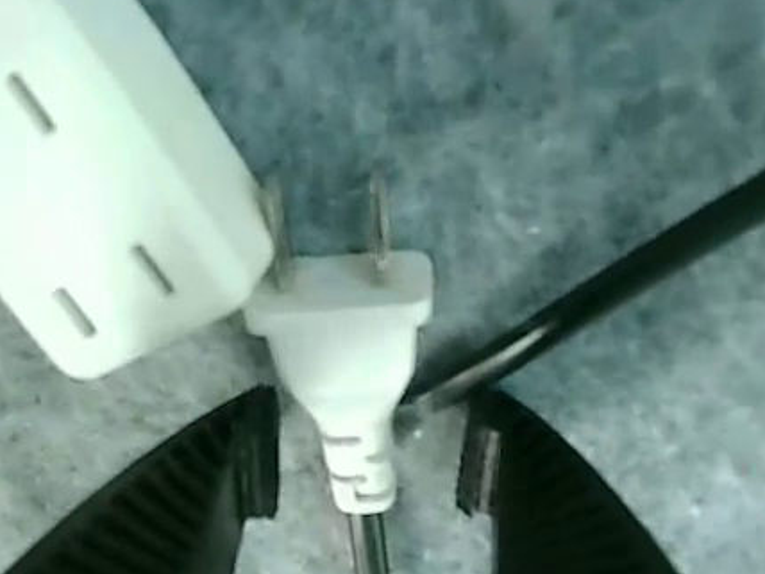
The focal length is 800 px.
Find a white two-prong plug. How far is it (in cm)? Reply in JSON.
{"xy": [345, 320], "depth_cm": 9.8}
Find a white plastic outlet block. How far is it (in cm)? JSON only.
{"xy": [45, 129], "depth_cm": 8.1}
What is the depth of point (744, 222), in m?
0.092
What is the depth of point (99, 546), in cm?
9.1
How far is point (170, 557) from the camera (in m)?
0.091
